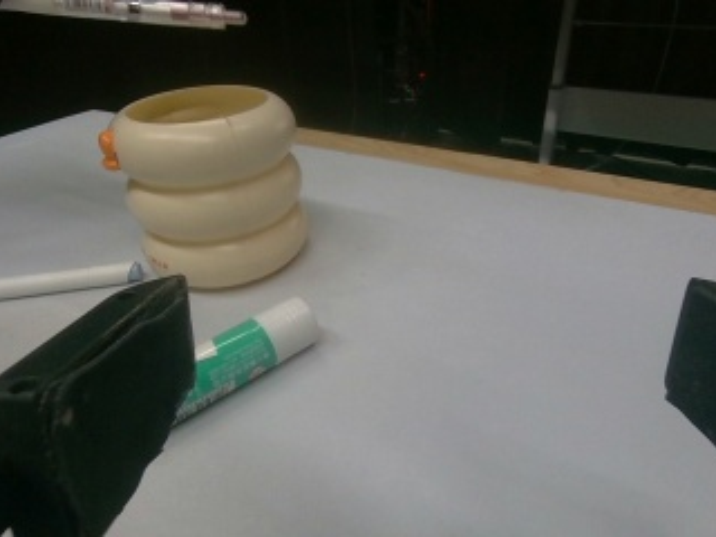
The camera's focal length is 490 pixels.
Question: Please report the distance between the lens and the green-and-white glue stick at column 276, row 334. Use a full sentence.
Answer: The distance between the lens and the green-and-white glue stick at column 276, row 334 is 22.6 cm.

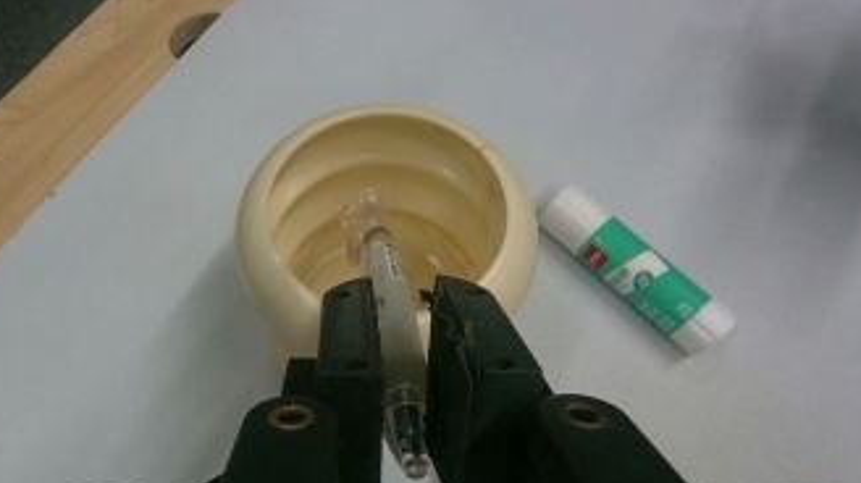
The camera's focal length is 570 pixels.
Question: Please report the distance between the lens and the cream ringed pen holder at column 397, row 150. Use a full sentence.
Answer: The distance between the lens and the cream ringed pen holder at column 397, row 150 is 22.1 cm.

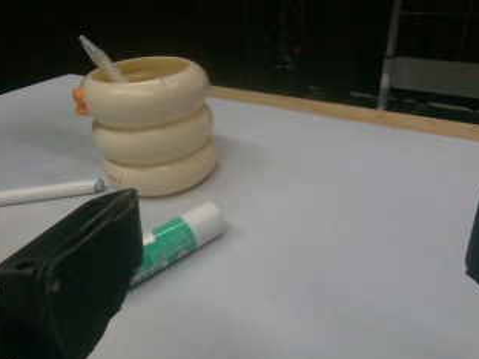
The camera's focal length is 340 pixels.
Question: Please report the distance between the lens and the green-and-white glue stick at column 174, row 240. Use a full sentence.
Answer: The distance between the lens and the green-and-white glue stick at column 174, row 240 is 21.6 cm.

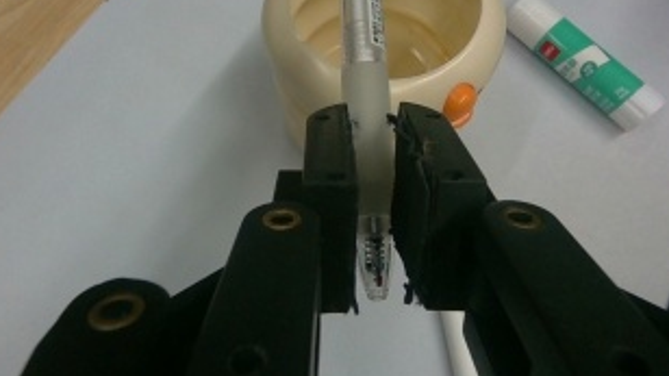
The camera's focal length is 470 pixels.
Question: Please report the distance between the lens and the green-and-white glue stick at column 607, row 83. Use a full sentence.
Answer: The distance between the lens and the green-and-white glue stick at column 607, row 83 is 25.9 cm.

